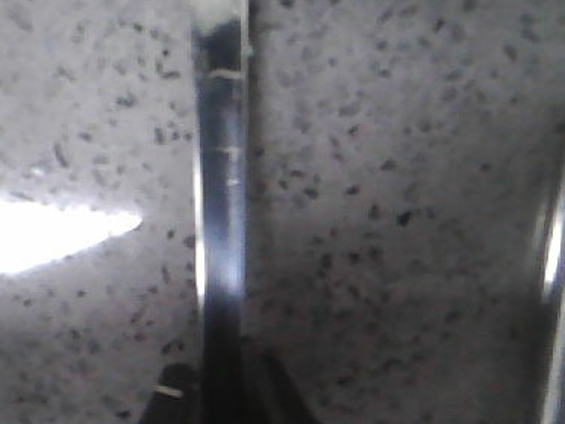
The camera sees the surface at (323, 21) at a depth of 0.11 metres.
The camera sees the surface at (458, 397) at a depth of 0.13 metres.
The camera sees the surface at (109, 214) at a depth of 0.12 metres.
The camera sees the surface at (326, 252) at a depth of 0.12 metres.
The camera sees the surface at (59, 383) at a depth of 0.12 metres.
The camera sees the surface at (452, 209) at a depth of 0.12 metres.
